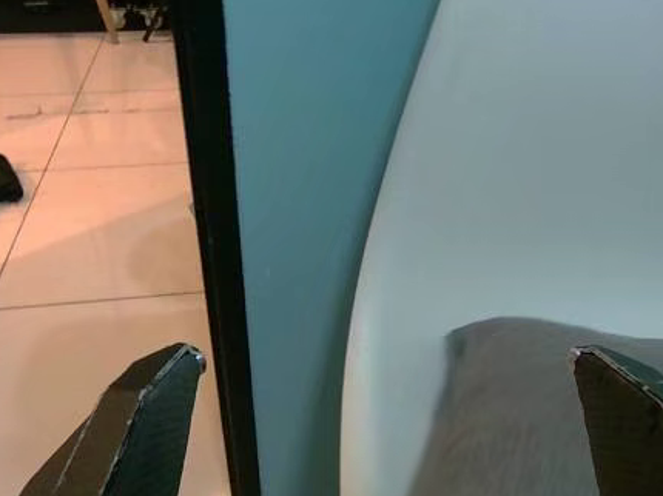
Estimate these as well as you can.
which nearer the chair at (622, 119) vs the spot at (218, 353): The chair at (622, 119)
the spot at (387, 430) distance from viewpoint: 346 millimeters
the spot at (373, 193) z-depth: 476 millimeters
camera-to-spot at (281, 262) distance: 506 millimeters
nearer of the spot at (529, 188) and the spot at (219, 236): The spot at (529, 188)
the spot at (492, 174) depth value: 374 millimeters
